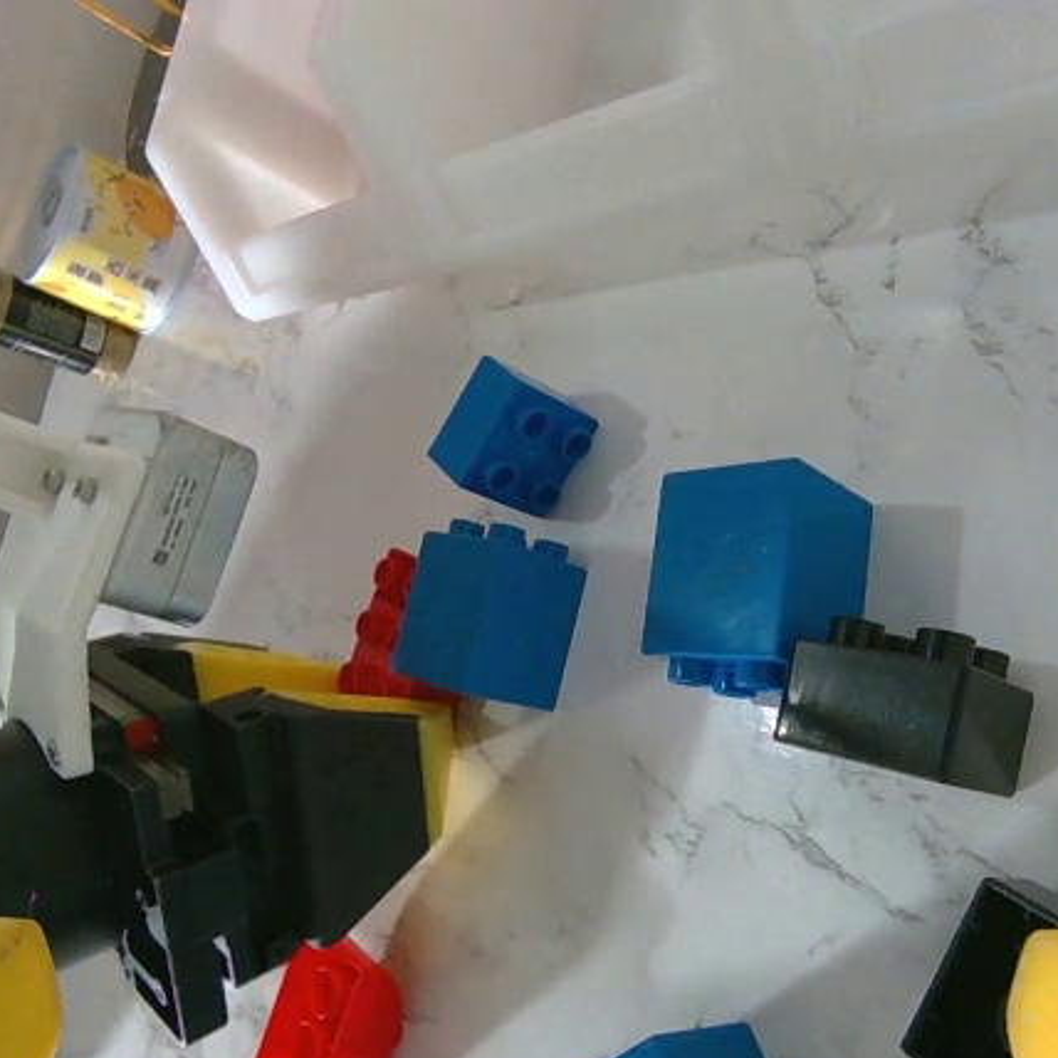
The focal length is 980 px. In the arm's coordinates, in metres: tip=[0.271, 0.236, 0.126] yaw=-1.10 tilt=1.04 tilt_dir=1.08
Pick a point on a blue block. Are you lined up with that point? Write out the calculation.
Blue block: pixel (752, 569)
Going straight down, the gripper lands at: (926, 971)
Offset right in the image ≈ -0.019 m
Offset up in the image ≈ 0.070 m
Image right, in the arm's axes = (cos(yaw), sin(yaw)) = (cos(-1.10), sin(-1.10)) = (0.454, -0.891)
Image up, in the arm's axes = (-sin(yaw), cos(yaw)) = (0.891, 0.454)
Move = offset right × image right + offset up × image up = -0.019 × (0.454, -0.891) + 0.070 × (0.891, 0.454) = (0.054, 0.049) m
Target = tip + move = (0.271, 0.236) + (0.054, 0.049) = (0.325, 0.285) m
Length of the move = √(0.054² + 0.049²) = 0.073 m
Lined up (within 0.02 m)? 0.073 ≥ 0.02, so no
